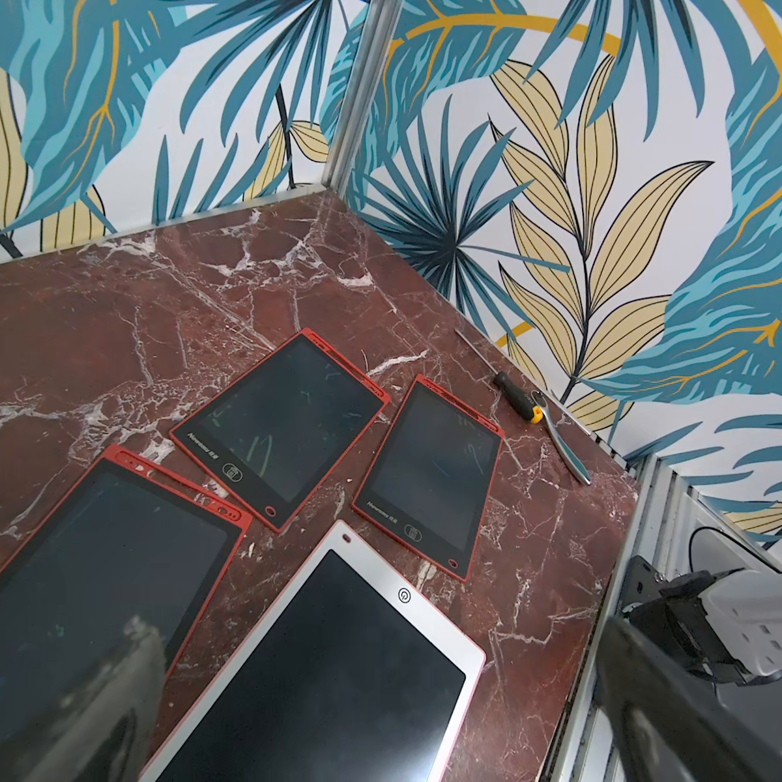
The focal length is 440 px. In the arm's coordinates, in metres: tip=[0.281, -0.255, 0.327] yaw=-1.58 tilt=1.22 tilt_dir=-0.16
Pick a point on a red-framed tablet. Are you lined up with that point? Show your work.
Red-framed tablet: at (282, 425)
Spot straight below the gripper: (212, 751)
Offset right in the image ≈ 0.009 m
Offset up in the image ≈ 0.266 m
Image right, in the arm's axes = (cos(yaw), sin(yaw)) = (cos(-1.58), sin(-1.58)) = (-0.009, -1.000)
Image up, in the arm's axes = (-sin(yaw), cos(yaw)) = (1.000, -0.009)
Move = offset right × image right + offset up × image up = 0.009 × (-0.009, -1.000) + 0.266 × (1.000, -0.009) = (0.266, -0.011) m
Target = tip + move = (0.281, -0.255) + (0.266, -0.011) = (0.547, -0.266) m
Length of the move = √(0.266² + (-0.011)²) = 0.266 m
Lined up (within 0.02 m)? 0.266 ≥ 0.02, so no
